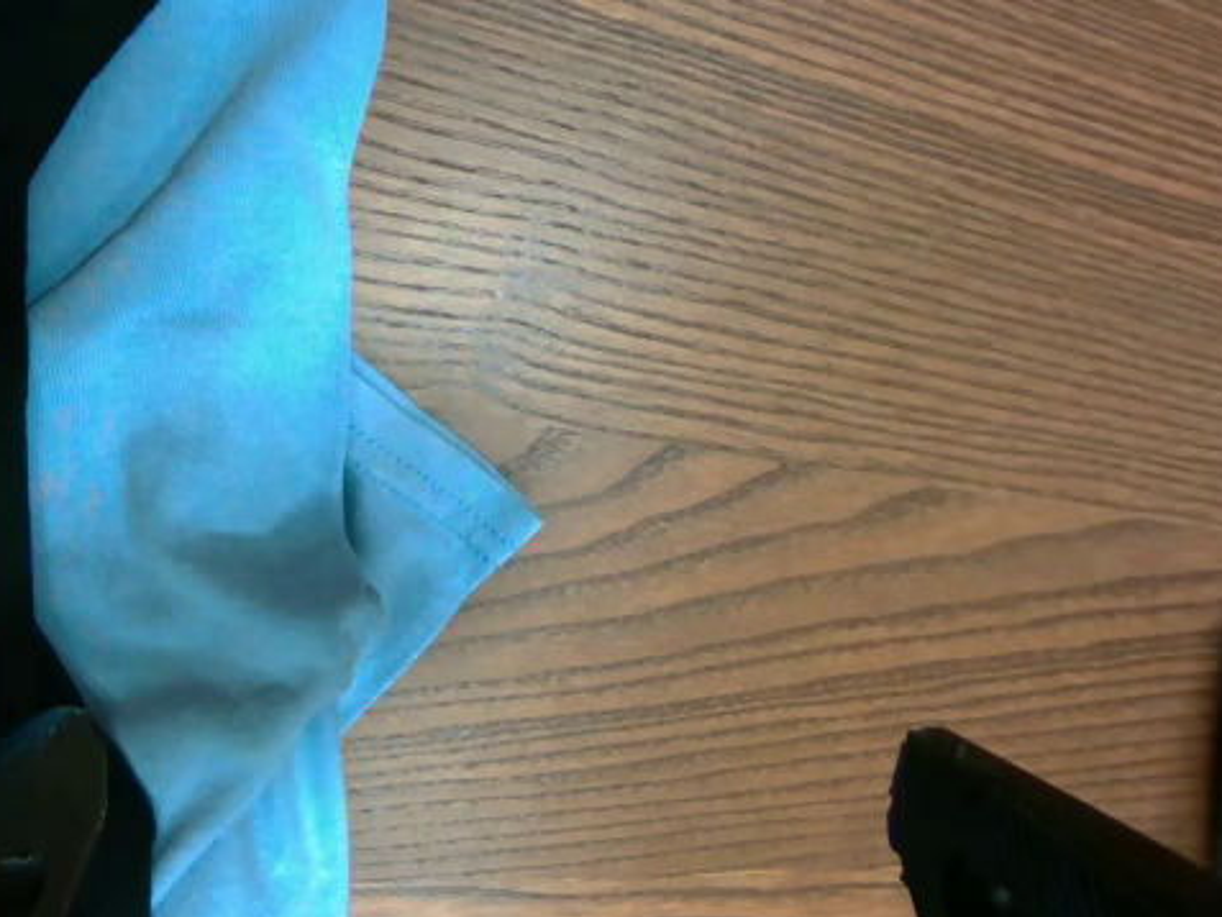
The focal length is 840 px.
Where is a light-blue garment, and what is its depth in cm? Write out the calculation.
Pixel: (275, 526)
Opposite edges: (29, 461), (482, 461)
Apparent size = 482 - 29 = 453 px
Real size ~ 8.9 cm
Distance = focal length * real size / apparent size = 840 * 8.9 / 453 = 16.5 cm
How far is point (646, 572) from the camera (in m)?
0.21
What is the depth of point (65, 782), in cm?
8.8
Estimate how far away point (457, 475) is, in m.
0.18
